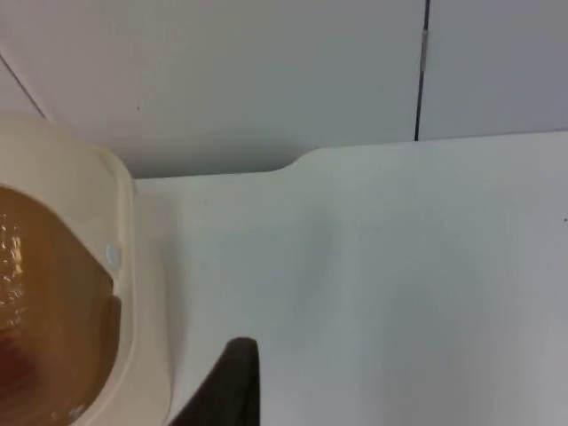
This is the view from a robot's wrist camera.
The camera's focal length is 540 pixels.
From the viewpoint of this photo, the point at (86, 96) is 56.4 centimeters away.
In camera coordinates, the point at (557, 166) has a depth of 56.4 centimeters.
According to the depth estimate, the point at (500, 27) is 47.9 centimeters from the camera.
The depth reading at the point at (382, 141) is 61.2 centimeters.
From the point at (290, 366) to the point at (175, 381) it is 10.4 centimeters.
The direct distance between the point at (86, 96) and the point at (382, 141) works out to 32.2 centimeters.
